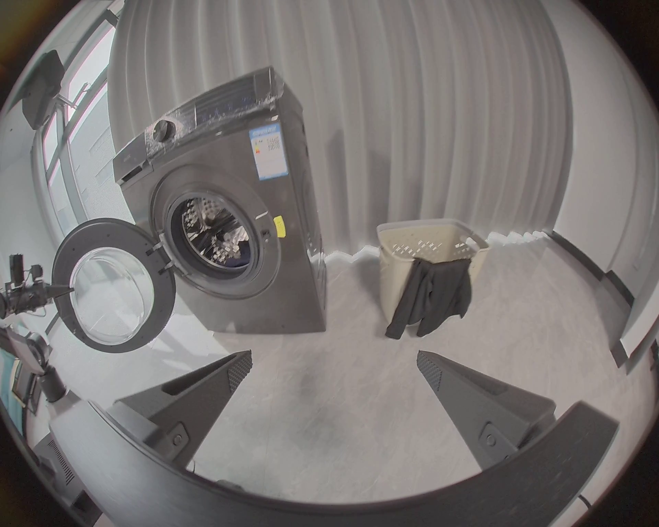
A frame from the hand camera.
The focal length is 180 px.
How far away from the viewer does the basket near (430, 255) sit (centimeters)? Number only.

75.7

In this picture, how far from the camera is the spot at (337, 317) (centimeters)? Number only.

78.3

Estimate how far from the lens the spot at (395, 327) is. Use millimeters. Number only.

528

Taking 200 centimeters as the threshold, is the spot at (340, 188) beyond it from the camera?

No.

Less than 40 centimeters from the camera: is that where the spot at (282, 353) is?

No.

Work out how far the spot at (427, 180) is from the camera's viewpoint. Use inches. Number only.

33.2

